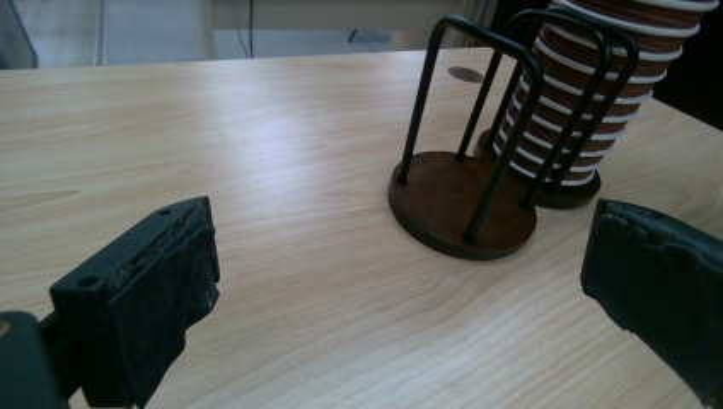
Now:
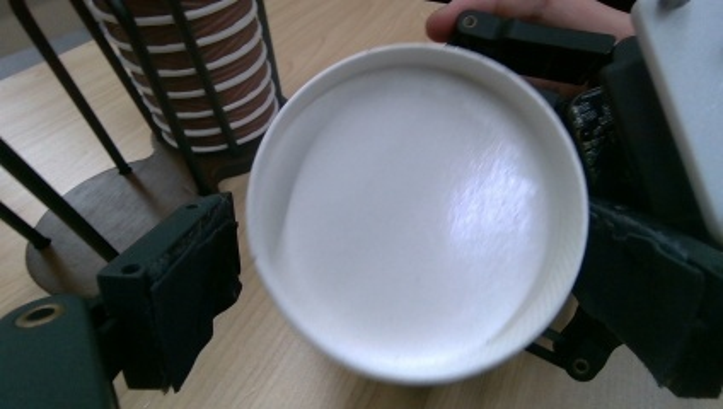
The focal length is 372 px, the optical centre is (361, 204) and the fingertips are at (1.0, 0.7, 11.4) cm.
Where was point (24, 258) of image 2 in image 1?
[391, 177]
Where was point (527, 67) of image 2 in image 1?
out of view
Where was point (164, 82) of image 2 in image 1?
[537, 107]
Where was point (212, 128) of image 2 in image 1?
[541, 158]
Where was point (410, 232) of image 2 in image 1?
out of view
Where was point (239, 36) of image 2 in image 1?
[620, 107]
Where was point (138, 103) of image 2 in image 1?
[501, 108]
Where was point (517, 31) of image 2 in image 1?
out of view
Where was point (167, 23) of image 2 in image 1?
[587, 72]
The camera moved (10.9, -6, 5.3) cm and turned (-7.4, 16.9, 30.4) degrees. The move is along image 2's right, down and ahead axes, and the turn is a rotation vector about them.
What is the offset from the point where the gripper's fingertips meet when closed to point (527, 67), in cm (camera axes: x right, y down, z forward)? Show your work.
Match in image 1: out of view, so can't triangulate
Estimated depth ≈ 13.6 cm
Right of the camera = (x - centre x) * depth / focal length = (527 - 361) * 13.6 / 372 = 6.1 cm
Down from the camera = (y - centre y) * depth / focal length = (67 - 204) * 13.6 / 372 = -5.0 cm
From the fingertips = (right, down, depth) - fingertips = (6.1, -5.0, 13.6) - (1.0, 0.7, 11.4) = (5.1, -5.7, 2.2) cm
Between the fingers? no
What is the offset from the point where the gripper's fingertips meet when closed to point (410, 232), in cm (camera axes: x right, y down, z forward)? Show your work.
Match in image 1: out of view, so can't triangulate
Estimated depth ≈ 7.9 cm
Right of the camera = (x - centre x) * depth / focal length = (410 - 361) * 7.9 / 372 = 1.0 cm
Down from the camera = (y - centre y) * depth / focal length = (232 - 204) * 7.9 / 372 = 0.6 cm
From the fingertips = (right, down, depth) - fingertips = (1.0, 0.6, 7.9) - (1.0, 0.7, 11.4) = (0.0, -0.1, -3.5) cm
Between the fingers? maybe
